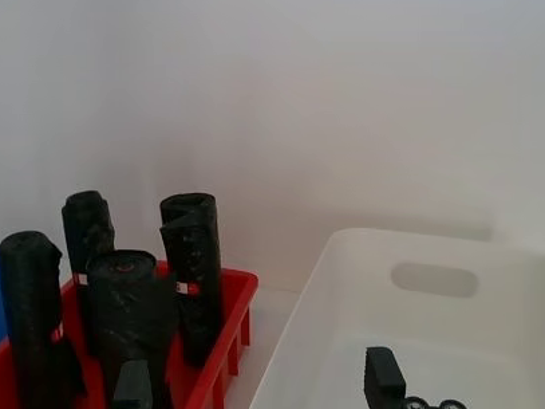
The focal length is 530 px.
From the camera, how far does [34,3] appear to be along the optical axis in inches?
22.04

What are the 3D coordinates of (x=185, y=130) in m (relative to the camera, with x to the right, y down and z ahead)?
(-0.096, -0.081, 0.578)

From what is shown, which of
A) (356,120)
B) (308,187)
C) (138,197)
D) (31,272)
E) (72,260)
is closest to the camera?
(31,272)

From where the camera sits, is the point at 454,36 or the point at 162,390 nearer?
the point at 162,390

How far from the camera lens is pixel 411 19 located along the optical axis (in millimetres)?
481

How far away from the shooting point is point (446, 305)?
507 mm

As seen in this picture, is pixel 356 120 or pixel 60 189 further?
pixel 60 189

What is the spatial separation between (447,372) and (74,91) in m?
0.488

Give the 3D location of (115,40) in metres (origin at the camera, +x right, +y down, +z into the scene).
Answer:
(-0.168, -0.175, 0.556)

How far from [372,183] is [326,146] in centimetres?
6.1

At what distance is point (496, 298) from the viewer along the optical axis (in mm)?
486

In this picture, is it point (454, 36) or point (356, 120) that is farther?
point (356, 120)

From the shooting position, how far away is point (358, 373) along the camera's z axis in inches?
18.97

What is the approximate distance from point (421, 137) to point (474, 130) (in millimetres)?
48

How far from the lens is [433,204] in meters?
0.545

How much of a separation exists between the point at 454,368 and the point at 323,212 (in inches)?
7.90

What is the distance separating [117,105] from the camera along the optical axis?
58.5 cm

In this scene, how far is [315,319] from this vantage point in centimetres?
44.6

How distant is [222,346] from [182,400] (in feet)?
0.255

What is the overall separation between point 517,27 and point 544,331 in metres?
0.260

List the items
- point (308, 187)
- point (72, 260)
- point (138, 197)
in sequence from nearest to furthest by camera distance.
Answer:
1. point (72, 260)
2. point (308, 187)
3. point (138, 197)

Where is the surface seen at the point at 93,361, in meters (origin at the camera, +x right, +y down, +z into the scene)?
(-0.169, 0.148, 0.488)

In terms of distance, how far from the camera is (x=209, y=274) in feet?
1.477
